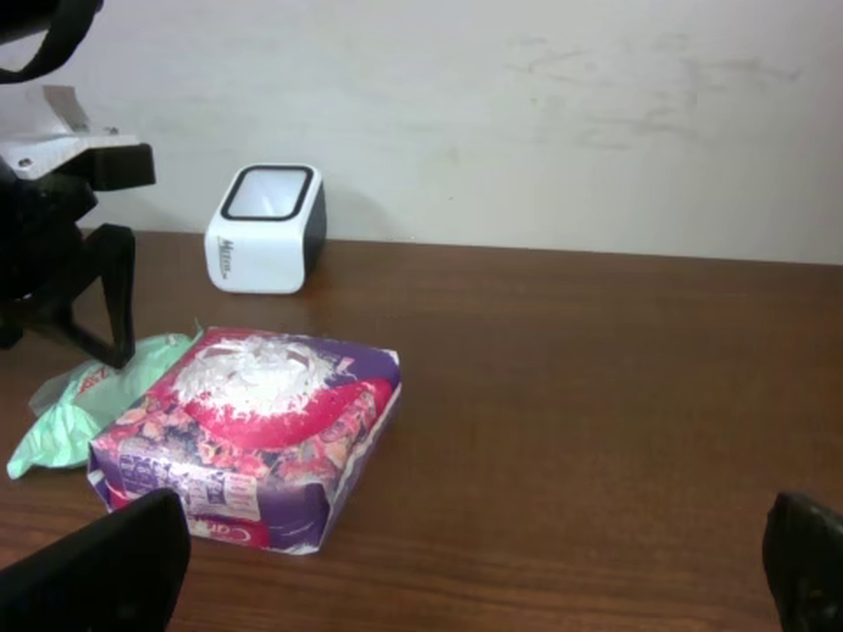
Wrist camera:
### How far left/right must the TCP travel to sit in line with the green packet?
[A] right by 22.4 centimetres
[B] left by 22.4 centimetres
B

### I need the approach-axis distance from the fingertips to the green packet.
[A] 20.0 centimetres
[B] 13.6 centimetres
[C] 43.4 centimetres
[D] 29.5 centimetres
A

